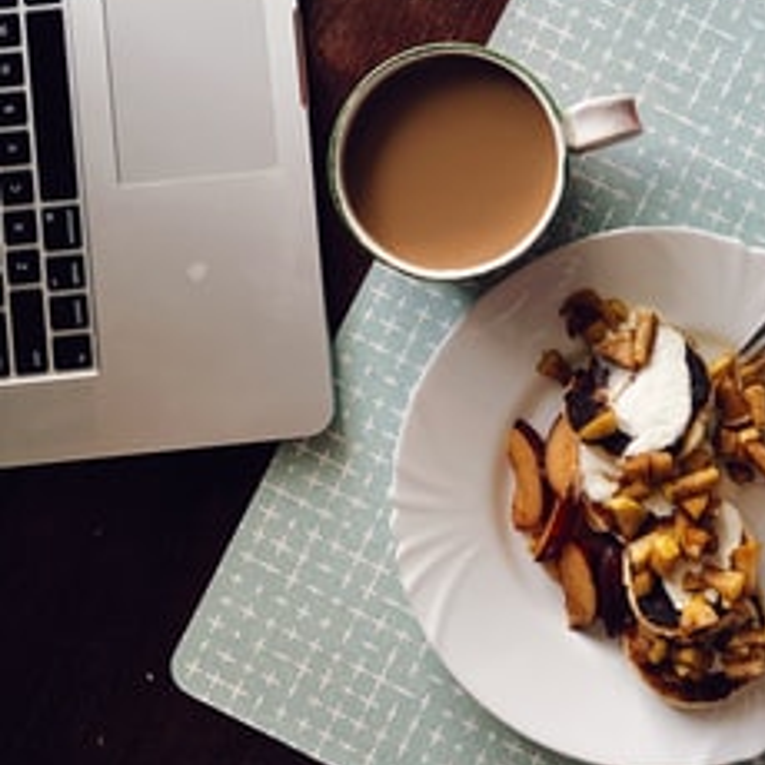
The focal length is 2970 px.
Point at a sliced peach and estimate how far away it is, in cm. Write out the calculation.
Pixel: (527, 477)
Opposite edges: (523, 420), (530, 530)
Size in pixels = √((530 - 523)² + (530 - 420)²) = 110 px
Real size ≈ 4.9 cm
Depth = focal length · real size / size in pixels = 2970 · 4.9 / 110 = 132.3 cm
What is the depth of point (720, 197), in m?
1.370
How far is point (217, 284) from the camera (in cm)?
134.6
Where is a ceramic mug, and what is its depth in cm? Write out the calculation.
Pixel: (460, 157)
Opposite edges: (334, 191), (636, 111)
Size in pixels = √((636 - 334)² + (191 - 111)²) = 312 px
Real size ≈ 13.9 cm
Depth = focal length · real size / size in pixels = 2970 · 13.9 / 312 = 132.3 cm
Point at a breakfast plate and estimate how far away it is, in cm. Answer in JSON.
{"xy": [527, 603], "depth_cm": 133.0}
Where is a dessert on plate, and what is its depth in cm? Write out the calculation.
Pixel: (656, 497)
Opposite edges: (593, 291), (710, 703)
Size in pixels = √((710 - 593)² + (703 - 291)²) = 428 px
Real size ≈ 18.8 cm
Depth = focal length · real size / size in pixels = 2970 · 18.8 / 428 = 130.5 cm
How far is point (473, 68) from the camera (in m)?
1.322
